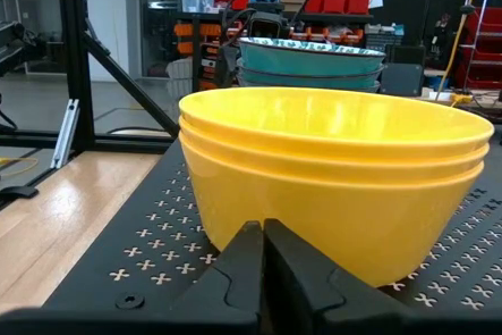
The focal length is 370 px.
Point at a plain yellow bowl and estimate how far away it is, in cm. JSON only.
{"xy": [315, 123], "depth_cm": 20.9}
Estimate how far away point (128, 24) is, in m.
5.01
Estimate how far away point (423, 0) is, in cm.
372.0
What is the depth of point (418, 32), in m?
3.79
